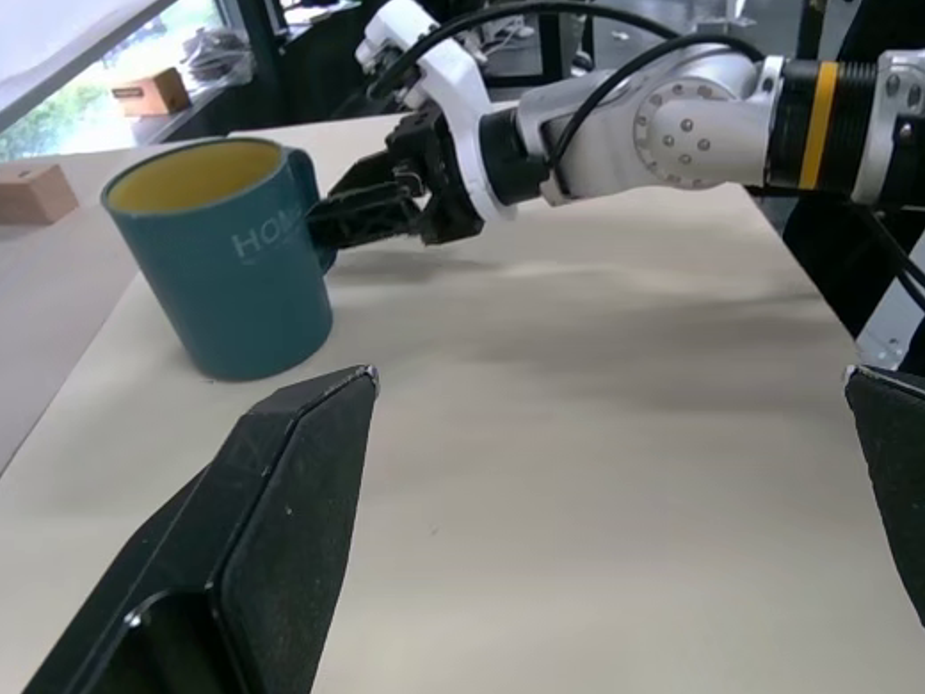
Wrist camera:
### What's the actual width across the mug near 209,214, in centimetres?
Roughly 7.8cm.

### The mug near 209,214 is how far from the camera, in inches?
Roughly 11.4in.

